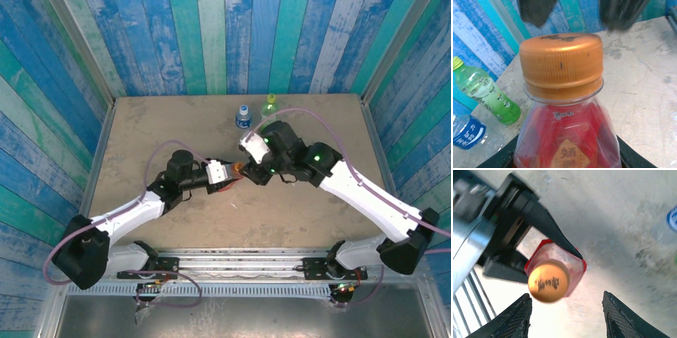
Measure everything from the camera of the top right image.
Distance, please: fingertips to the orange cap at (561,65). The orange cap at (561,65) is 6.7 cm away.
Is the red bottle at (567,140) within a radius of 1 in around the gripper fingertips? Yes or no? no
